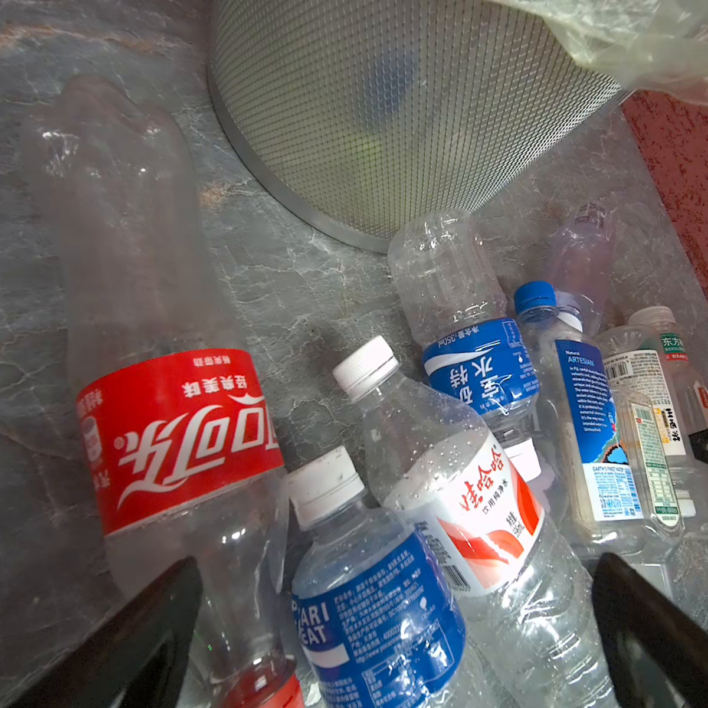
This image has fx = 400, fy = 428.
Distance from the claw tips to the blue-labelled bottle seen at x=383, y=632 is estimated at 6 cm.
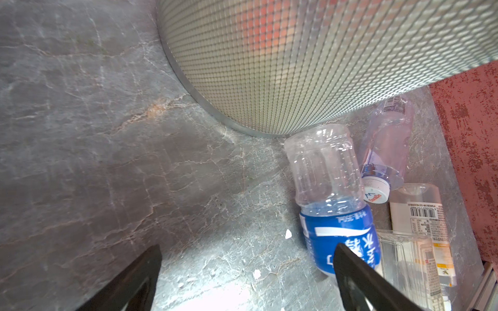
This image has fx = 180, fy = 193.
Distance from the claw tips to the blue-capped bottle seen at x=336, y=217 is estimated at 9 cm.
